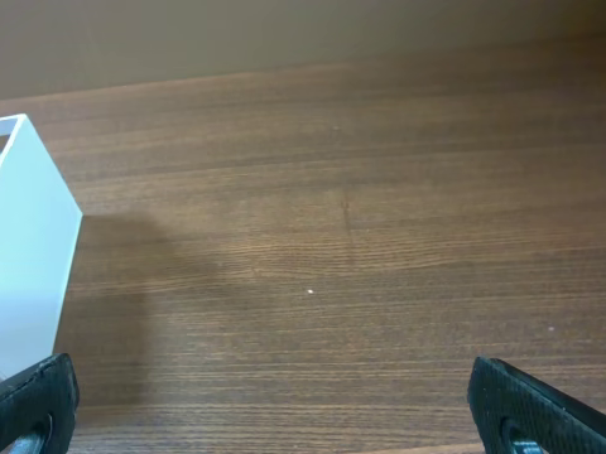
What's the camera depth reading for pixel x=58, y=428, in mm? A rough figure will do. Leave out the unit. 84
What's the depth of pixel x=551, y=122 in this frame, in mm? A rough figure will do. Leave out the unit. 435
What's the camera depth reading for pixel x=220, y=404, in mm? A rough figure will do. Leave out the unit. 237
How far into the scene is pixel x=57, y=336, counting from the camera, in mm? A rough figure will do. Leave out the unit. 275
